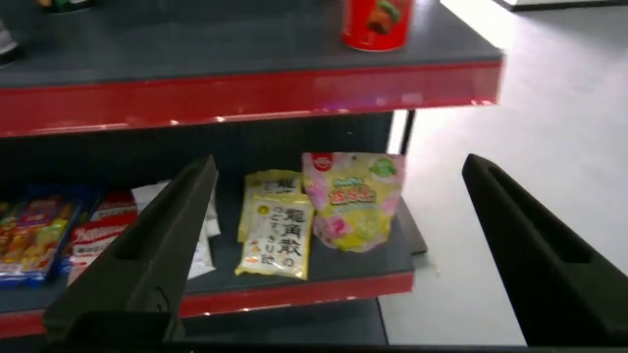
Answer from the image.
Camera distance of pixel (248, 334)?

912 mm

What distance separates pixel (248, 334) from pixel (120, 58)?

822 mm

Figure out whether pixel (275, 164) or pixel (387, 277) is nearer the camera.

pixel (387, 277)

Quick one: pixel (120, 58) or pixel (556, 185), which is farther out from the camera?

pixel (556, 185)

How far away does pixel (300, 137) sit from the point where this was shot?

748 mm

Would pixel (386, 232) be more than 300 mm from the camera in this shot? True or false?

true

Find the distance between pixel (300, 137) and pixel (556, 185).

1500 mm

